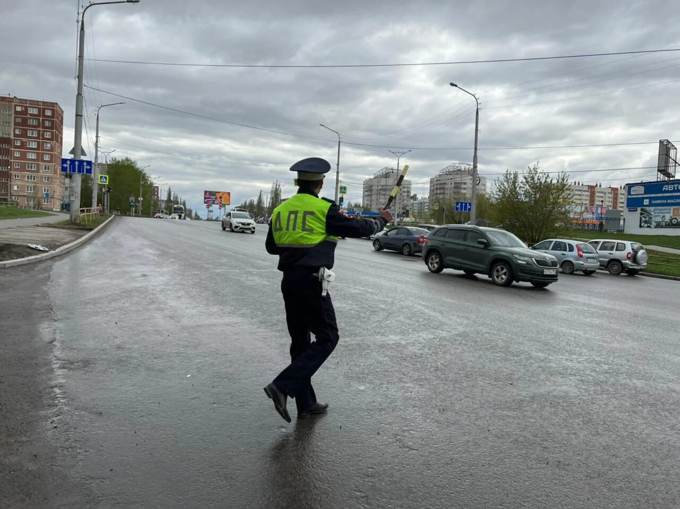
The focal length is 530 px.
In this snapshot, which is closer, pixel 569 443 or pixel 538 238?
pixel 569 443

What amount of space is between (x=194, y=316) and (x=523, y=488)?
19.1 feet

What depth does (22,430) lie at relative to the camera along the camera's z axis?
3.72 metres

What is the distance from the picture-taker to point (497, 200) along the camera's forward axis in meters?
36.2

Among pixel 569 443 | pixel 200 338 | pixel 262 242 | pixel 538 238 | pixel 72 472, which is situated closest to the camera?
pixel 72 472

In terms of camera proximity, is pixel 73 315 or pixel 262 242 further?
pixel 262 242

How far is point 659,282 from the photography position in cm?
2080

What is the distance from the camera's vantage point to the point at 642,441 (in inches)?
158

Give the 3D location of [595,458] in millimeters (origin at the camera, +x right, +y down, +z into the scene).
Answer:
(1795, 1430, 3688)

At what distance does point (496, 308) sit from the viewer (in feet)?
33.9

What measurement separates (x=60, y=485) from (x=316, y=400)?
2.06 meters

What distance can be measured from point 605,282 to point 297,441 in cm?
1820

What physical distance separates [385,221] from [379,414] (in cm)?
159

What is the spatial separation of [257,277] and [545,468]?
1009 centimetres

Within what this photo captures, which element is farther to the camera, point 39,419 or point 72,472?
point 39,419

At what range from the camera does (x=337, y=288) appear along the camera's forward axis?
11.6 m

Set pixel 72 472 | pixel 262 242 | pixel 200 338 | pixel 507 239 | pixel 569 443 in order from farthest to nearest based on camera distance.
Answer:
pixel 262 242 > pixel 507 239 > pixel 200 338 > pixel 569 443 > pixel 72 472

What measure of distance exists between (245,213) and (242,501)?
39726 millimetres

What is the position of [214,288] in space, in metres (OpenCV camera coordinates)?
(-2.57, 0.70, 10.76)

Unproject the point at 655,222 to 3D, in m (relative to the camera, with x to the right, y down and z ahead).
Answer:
(31.16, -3.18, 51.94)

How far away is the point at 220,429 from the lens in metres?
3.89

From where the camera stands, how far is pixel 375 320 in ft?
27.3

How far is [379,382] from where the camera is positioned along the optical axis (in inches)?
205
